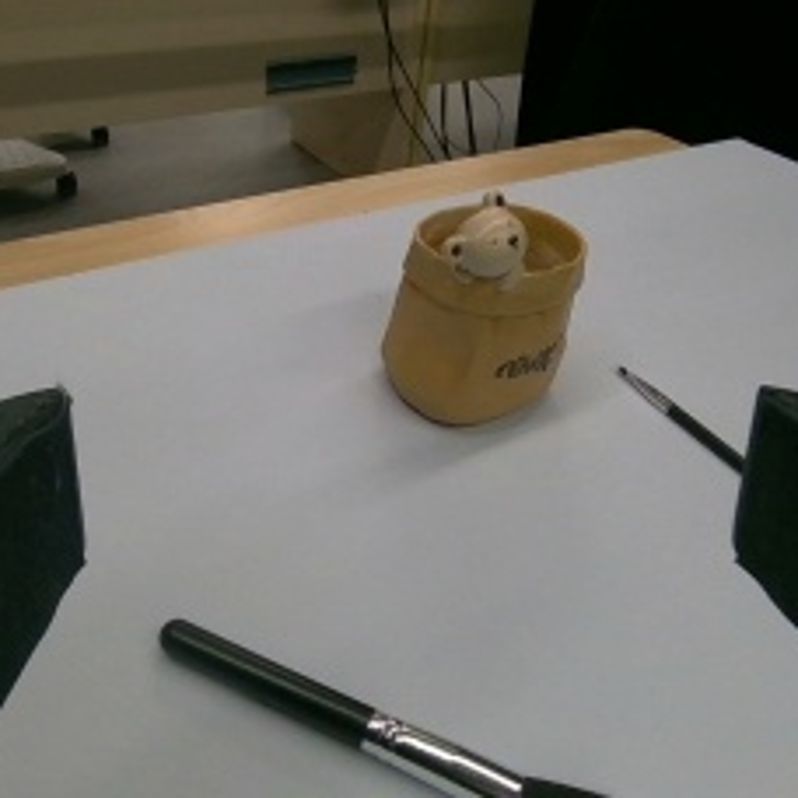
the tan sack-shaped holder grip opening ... 7.5 cm
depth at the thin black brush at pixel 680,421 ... 35.6 cm
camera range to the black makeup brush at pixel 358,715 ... 22.5 cm
